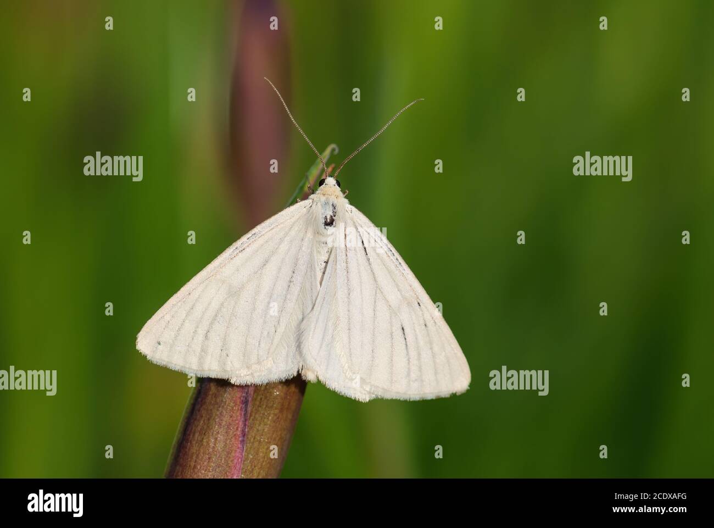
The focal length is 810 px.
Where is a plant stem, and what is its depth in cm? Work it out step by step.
Position in the image: (240, 416)
Edges: (214, 477), (334, 145)
Apparent size = √((334 − 214)² + (477 − 145)²) = 353 px
Physical size ≈ 3.2 cm
Depth = focal length × physical size ÷ apparent size = 810 × 3.2 ÷ 353 = 7.3 cm
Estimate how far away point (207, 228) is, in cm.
10.8
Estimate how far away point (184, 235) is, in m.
0.11
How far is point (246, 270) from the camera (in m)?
0.09
